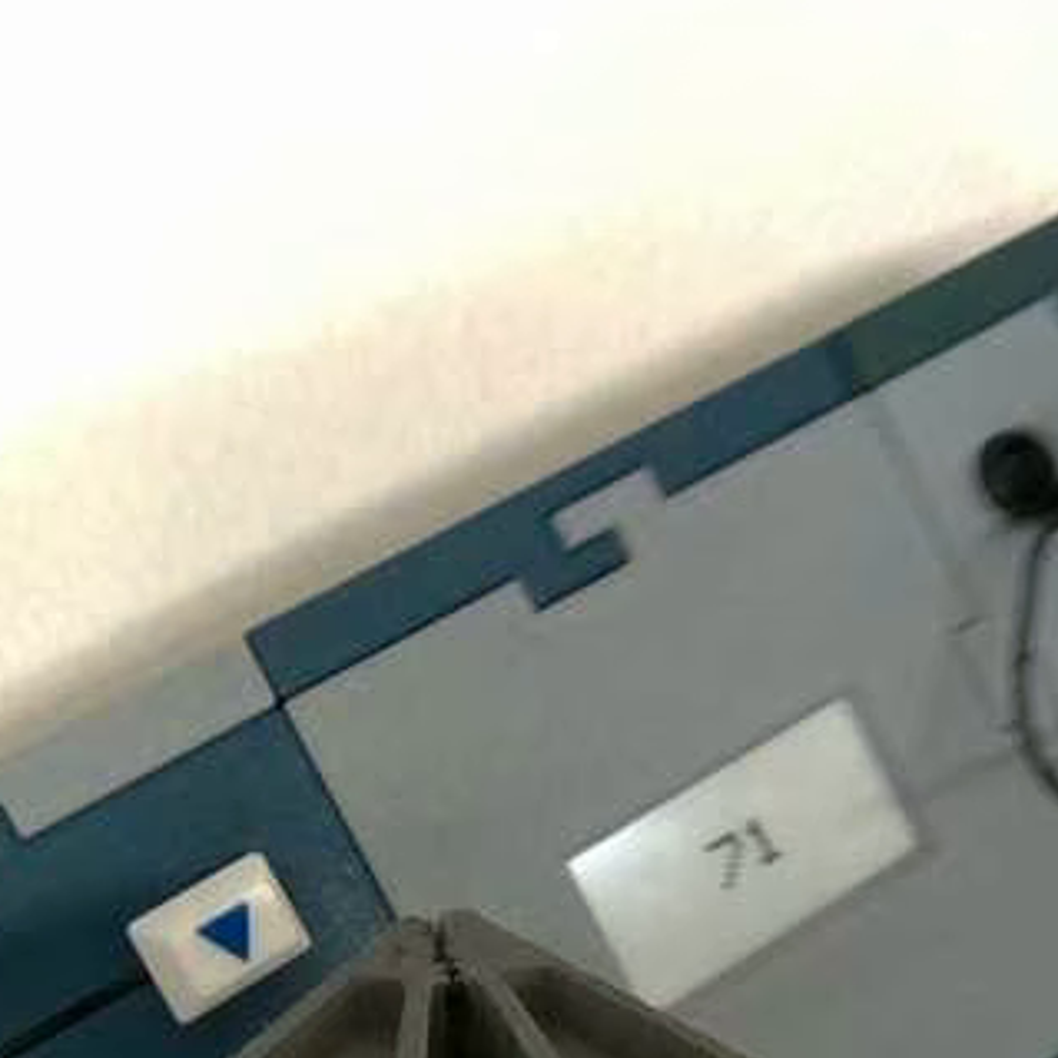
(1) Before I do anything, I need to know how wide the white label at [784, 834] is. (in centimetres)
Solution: Around 2.5 cm.
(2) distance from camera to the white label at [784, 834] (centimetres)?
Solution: Around 20.5 cm.
